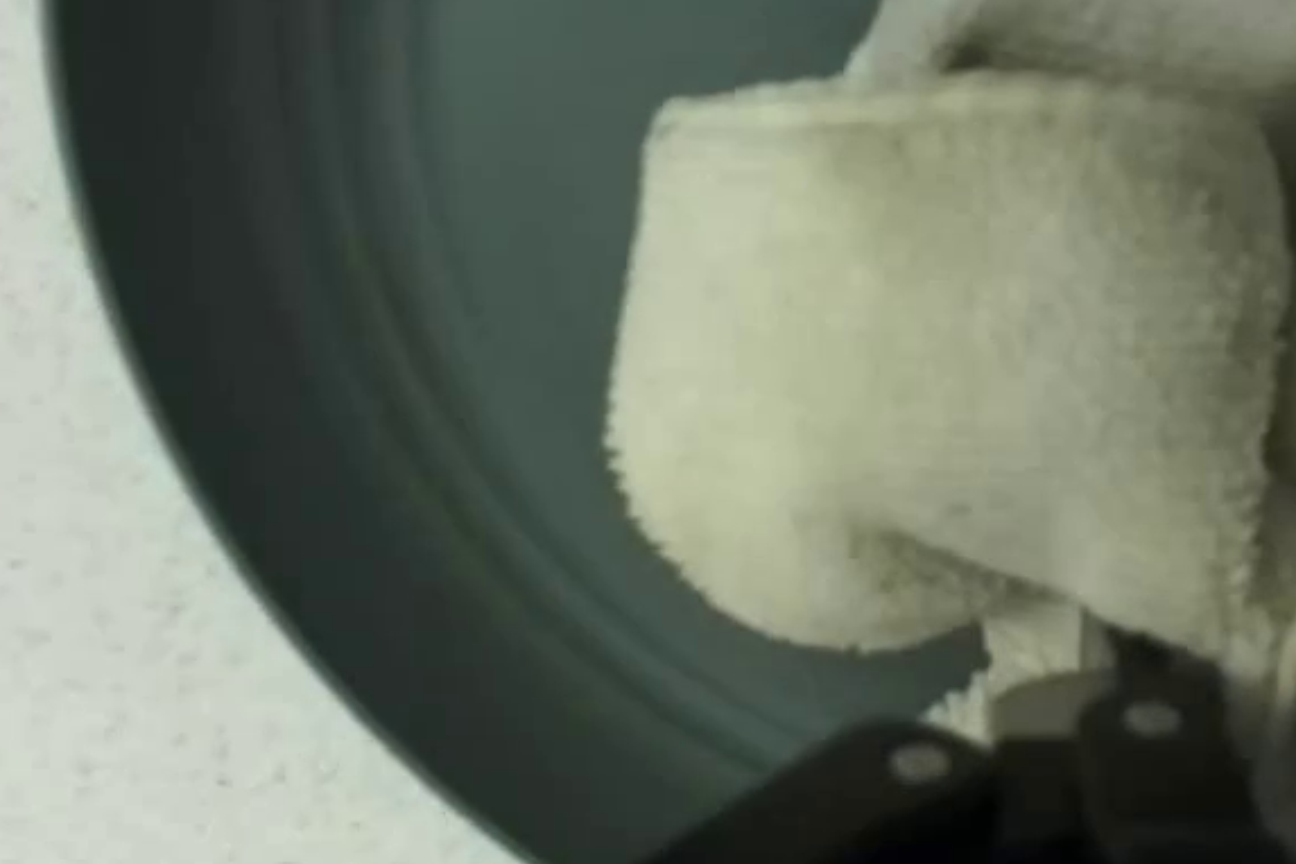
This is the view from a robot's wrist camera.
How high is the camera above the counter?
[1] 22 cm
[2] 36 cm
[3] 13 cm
1
